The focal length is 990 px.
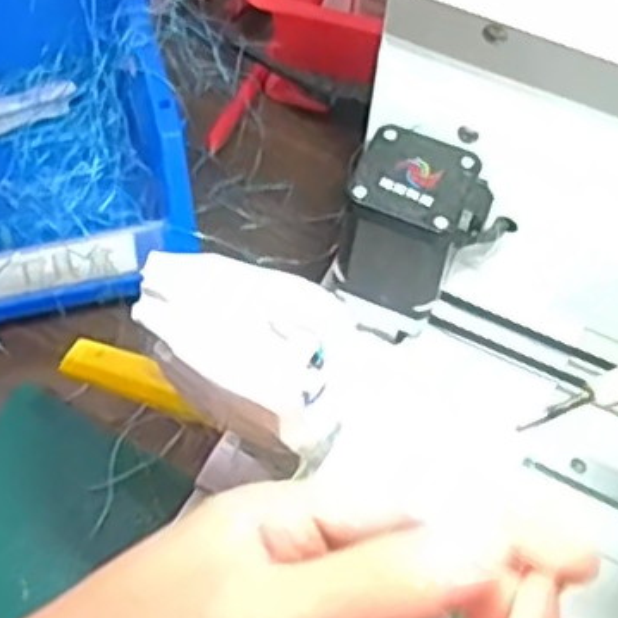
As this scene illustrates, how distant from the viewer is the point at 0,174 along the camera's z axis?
484 millimetres

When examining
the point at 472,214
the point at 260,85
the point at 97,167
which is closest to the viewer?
the point at 472,214

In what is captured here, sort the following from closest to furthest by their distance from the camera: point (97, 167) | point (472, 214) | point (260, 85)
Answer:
point (472, 214)
point (97, 167)
point (260, 85)

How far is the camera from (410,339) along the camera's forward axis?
0.420 meters

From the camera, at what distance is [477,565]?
245 mm

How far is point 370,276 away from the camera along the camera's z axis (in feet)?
1.263

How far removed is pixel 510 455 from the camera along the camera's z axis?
0.399 m

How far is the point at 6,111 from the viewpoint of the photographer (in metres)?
0.500

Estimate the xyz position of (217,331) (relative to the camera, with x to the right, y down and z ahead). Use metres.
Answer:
(-0.026, 0.006, 0.285)

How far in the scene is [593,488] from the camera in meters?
0.399

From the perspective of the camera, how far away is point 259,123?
0.518m

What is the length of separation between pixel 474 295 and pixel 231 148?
14.9 cm

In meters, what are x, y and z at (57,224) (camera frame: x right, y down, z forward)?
(-0.119, -0.040, 0.463)

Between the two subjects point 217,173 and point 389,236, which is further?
point 217,173

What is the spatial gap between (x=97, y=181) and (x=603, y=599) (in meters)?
0.280

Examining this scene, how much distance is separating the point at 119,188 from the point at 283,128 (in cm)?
10.1

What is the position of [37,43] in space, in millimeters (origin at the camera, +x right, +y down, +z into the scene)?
(-145, -141, 512)

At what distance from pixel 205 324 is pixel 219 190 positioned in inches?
8.66

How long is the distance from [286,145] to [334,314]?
21.5cm

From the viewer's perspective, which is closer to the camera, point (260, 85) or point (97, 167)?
point (97, 167)

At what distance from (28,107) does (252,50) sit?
4.75 inches

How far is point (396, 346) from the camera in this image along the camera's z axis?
1.368 ft
